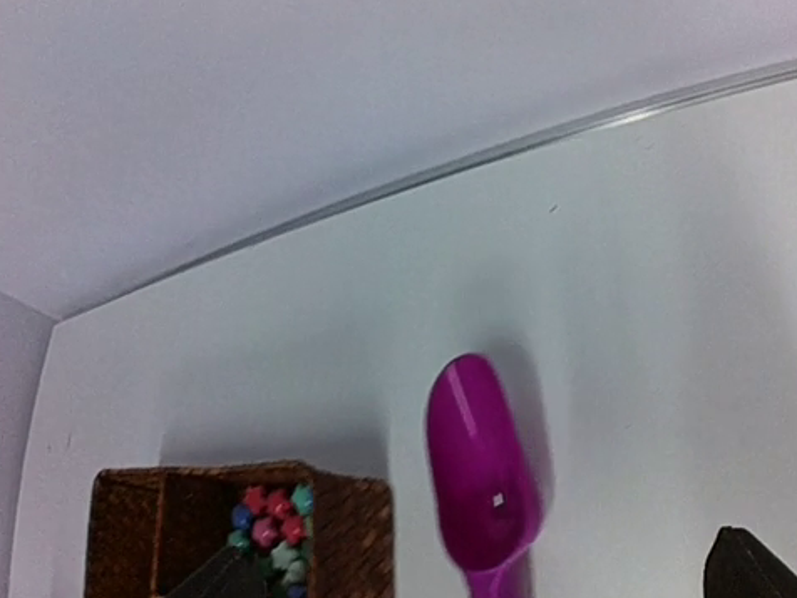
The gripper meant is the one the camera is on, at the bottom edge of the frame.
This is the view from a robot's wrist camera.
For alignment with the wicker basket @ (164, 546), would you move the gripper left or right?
Left.
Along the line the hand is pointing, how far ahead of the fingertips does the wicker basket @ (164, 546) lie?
About 16.3 cm.
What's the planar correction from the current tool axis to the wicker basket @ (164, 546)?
Left by 21.5 cm and down by 22.3 cm.
